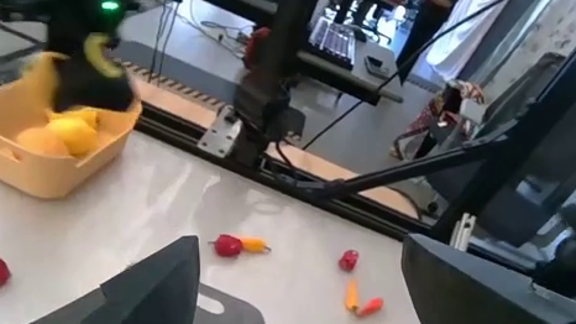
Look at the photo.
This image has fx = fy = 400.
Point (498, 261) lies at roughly 0.786 m from the camera.
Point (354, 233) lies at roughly 0.667 m from the camera.
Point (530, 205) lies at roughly 2.528 m from the camera.
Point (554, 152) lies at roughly 2.384 m from the camera.
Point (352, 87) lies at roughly 1.299 m from the camera.
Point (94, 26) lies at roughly 0.360 m from the camera.
